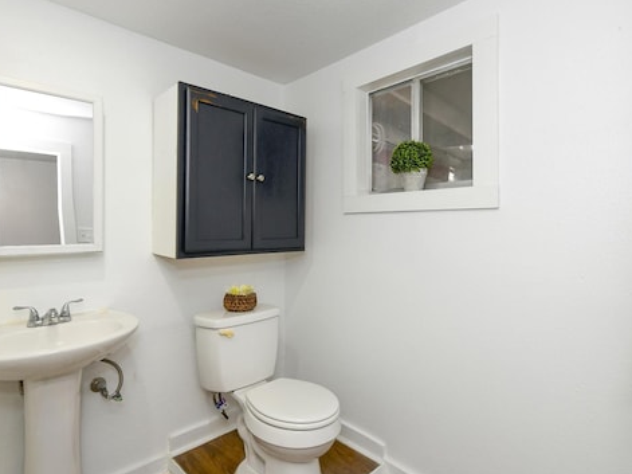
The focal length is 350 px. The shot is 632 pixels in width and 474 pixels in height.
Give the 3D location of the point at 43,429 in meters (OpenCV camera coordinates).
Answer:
(-1.01, 0.71, 1.23)

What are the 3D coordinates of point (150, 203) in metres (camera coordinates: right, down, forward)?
(-0.84, -0.17, 1.69)

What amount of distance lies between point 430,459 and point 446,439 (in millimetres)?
136

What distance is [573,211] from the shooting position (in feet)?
4.27

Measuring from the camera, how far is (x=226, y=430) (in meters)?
1.99

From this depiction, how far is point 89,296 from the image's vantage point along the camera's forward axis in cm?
150

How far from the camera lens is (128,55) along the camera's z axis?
5.27 ft

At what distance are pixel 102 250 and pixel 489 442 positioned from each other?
1.83 metres

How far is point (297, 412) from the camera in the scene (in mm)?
1429

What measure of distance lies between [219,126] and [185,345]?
1156mm

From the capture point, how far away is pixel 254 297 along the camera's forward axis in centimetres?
189

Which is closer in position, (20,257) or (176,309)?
(20,257)

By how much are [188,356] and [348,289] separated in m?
0.94

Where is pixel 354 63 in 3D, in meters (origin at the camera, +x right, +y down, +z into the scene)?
(0.20, -0.95, 1.91)

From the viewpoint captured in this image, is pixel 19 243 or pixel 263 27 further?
pixel 263 27

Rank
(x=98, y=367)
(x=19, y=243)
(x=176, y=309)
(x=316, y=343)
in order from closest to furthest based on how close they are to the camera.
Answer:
(x=19, y=243) → (x=98, y=367) → (x=176, y=309) → (x=316, y=343)

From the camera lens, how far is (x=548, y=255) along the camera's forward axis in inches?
53.4

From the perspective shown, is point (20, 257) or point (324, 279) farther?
point (324, 279)

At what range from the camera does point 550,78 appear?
1324mm

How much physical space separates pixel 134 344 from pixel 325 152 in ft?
4.78

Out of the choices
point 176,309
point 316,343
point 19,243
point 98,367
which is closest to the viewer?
point 19,243

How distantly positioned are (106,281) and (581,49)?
2.08 meters

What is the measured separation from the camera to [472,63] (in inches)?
58.3
